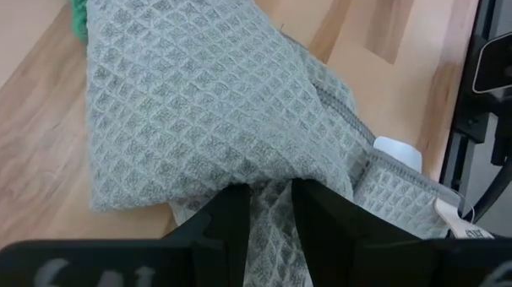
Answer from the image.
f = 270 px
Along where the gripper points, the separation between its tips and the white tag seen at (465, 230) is 1.7 cm.
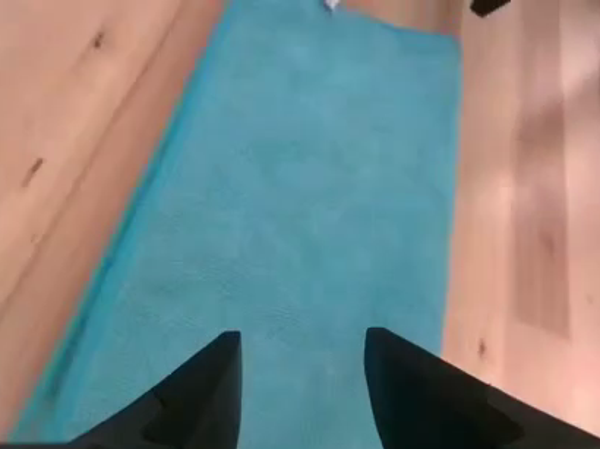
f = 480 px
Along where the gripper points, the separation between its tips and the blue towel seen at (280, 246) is 10.6 cm.
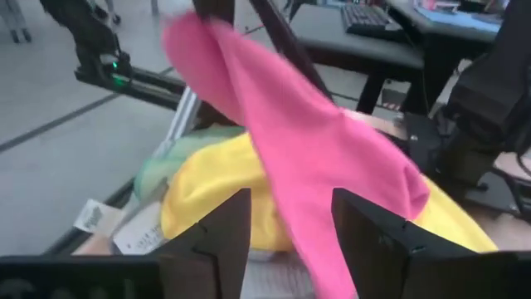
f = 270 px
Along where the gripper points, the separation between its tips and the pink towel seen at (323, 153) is 12.4 cm.
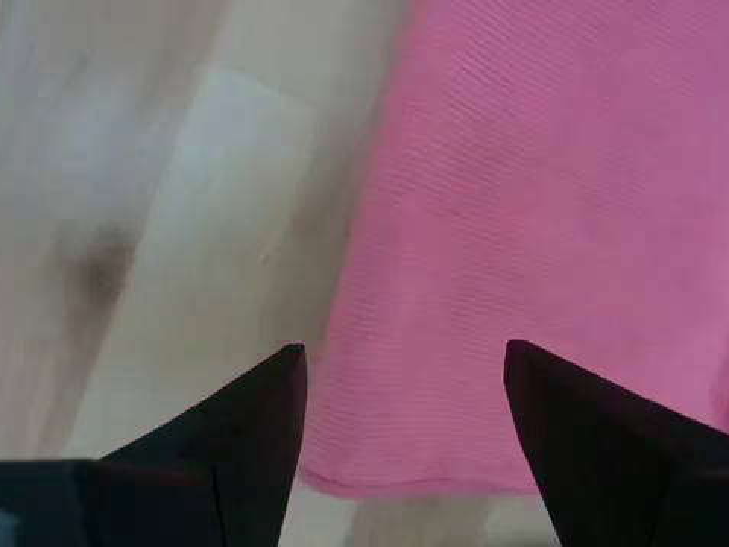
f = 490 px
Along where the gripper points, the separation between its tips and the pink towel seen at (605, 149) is 6.1 cm.
